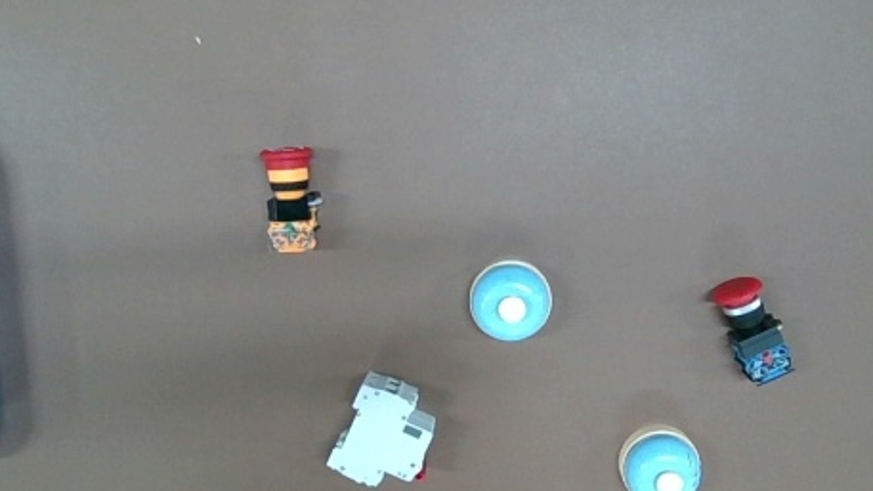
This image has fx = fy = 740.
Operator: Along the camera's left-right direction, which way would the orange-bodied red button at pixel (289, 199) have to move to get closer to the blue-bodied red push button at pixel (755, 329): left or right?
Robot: Right.
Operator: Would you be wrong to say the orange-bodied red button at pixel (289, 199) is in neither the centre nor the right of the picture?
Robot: No.
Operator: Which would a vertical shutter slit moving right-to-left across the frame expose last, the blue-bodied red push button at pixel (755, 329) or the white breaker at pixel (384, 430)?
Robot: The white breaker.
